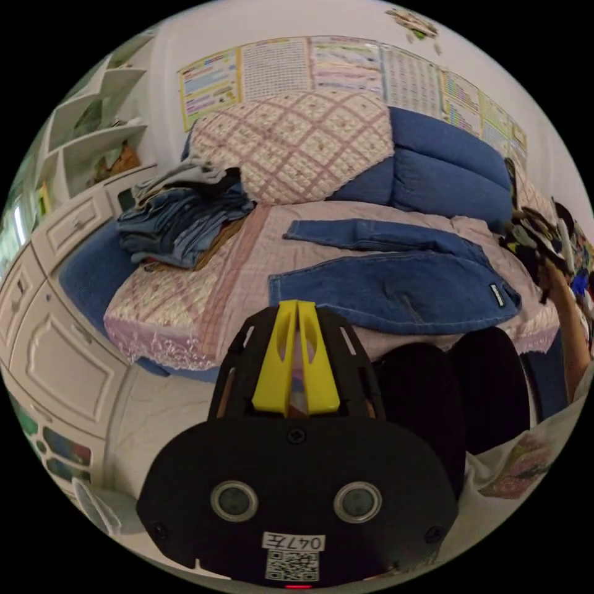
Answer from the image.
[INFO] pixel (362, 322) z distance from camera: 618 millimetres.
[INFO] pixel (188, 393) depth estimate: 1502 millimetres.
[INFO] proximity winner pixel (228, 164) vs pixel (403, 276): Pixel (403, 276).
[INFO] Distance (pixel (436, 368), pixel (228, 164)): 2120 millimetres.
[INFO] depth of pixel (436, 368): 456 millimetres.
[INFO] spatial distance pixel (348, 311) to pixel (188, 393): 1879 millimetres.
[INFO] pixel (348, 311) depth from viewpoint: 651 millimetres.
